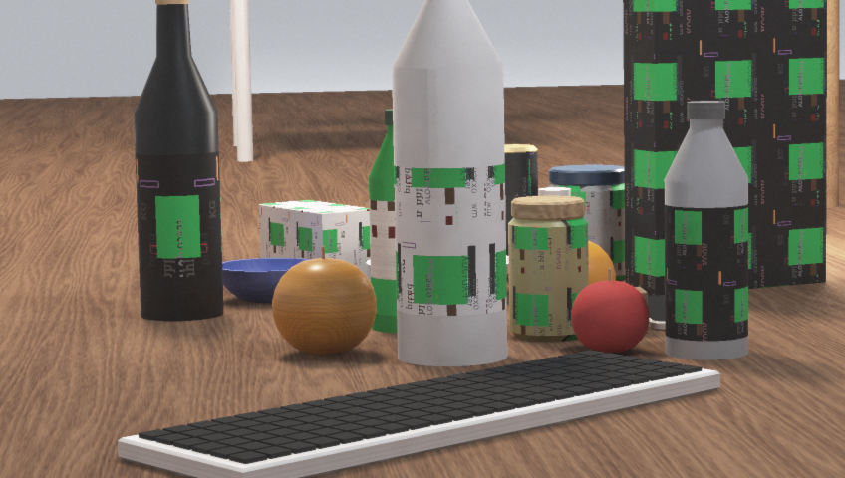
From the viewpoint of this photo, the bottle at pixel (706, 242) is 1.64 m away.
From the viewpoint of this photo, point (435, 60) is 1.62 m away.
From the viewpoint of this photo, the bowl at pixel (255, 277) is 1.98 m away.
From the viewpoint of this photo, the keyboard at pixel (414, 417) is 1.37 m away.
From the viewpoint of this photo, point (715, 192) is 1.64 m away.
